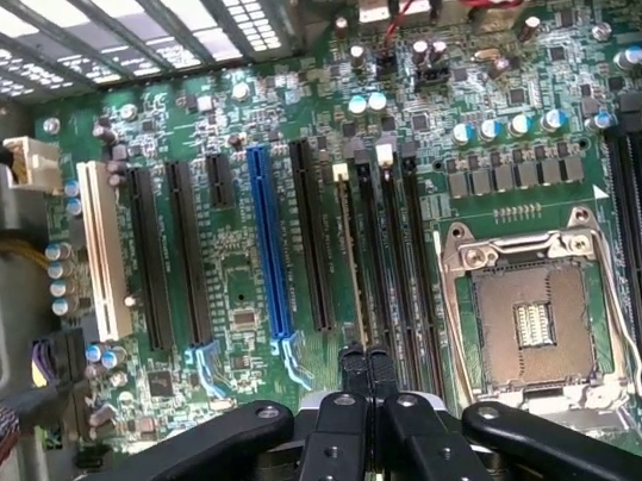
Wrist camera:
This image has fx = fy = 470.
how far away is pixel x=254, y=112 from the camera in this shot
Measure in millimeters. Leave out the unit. 228
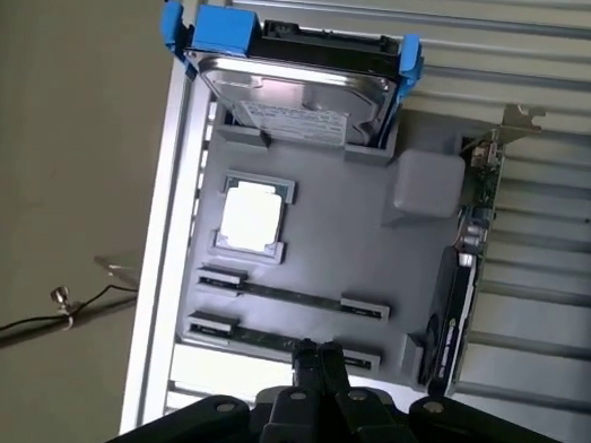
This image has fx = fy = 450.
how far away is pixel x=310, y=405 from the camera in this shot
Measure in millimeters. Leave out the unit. 105
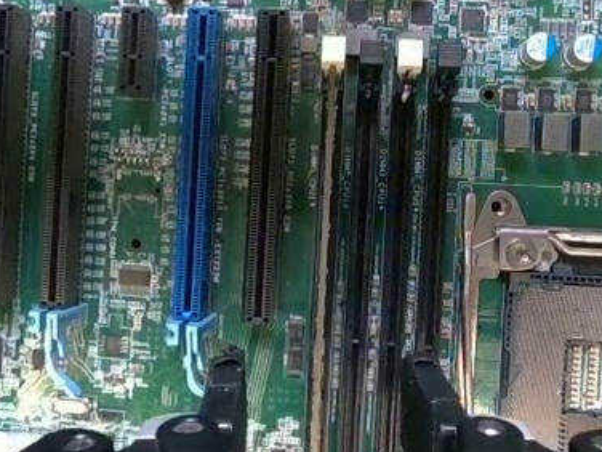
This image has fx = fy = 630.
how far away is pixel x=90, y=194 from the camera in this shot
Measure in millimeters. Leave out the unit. 191
